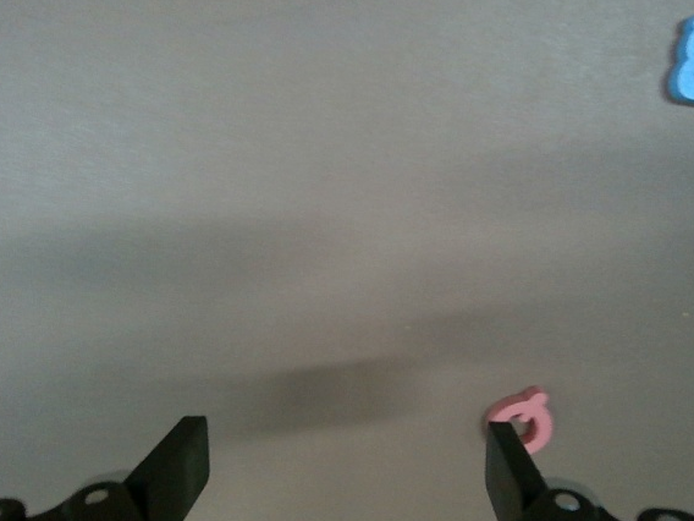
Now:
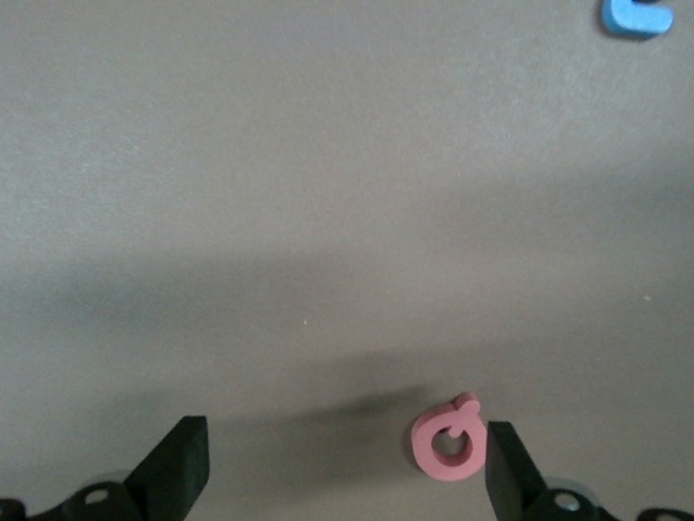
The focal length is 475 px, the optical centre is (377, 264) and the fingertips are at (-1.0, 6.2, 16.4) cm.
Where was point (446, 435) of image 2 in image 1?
[517, 419]
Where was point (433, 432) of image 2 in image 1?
[507, 417]
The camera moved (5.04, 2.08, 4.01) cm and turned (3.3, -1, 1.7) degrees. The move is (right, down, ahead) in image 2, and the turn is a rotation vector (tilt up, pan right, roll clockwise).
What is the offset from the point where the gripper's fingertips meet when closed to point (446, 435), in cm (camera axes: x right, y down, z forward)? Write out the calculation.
In image 1: (517, 419)
Lens distortion: small
Corrected for the turn = (517, 419) rotated by (-3.3, 1, -1.7) degrees = (534, 446)
Shift in x = 534 - 446 = 88 px
Pixels from centre = 534 - 377 = 157 px
Depth = (focal length * move right - pixels from centre * move ahead) / shift = (475 * 5.04 - 157 * 4.01) / 88 = (2394 - 629.57) / 88 = 1764.43 / 88 = 20.1 cm
Right of the camera = (x - centre x) * depth / focal length = (446 - 377) * 20.1 / 475 = 2.9 cm
Down from the camera = (y - centre y) * depth / focal length = (435 - 264) * 20.1 / 475 = 7.2 cm
From the fingertips = (right, down, depth) - fingertips = (2.9, 7.2, 20.1) - (-1.0, 6.2, 16.4) = (3.9, 1.0, 3.7) cm
Would closing now pinch that exact spot? no
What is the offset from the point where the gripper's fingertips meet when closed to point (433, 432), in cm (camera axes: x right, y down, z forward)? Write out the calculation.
In image 1: (507, 417)
Lens distortion: small
Corrected for the turn = (507, 417) rotated by (-3.3, 1, -1.7) degrees = (524, 444)
Shift in x = 524 - 433 = 91 px
Pixels from centre = 524 - 377 = 147 px
Depth = (focal length * move right - pixels from centre * move ahead) / shift = (475 * 5.04 - 147 * 4.01) / 91 = (2394 - 589.47) / 91 = 1804.53 / 91 = 19.8 cm
Right of the camera = (x - centre x) * depth / focal length = (433 - 377) * 19.8 / 475 = 2.3 cm
Down from the camera = (y - centre y) * depth / focal length = (432 - 264) * 19.8 / 475 = 7.0 cm
From the fingertips = (right, down, depth) - fingertips = (2.3, 7.0, 19.8) - (-1.0, 6.2, 16.4) = (3.3, 0.8, 3.4) cm
Would closing now pinch that exact spot? no
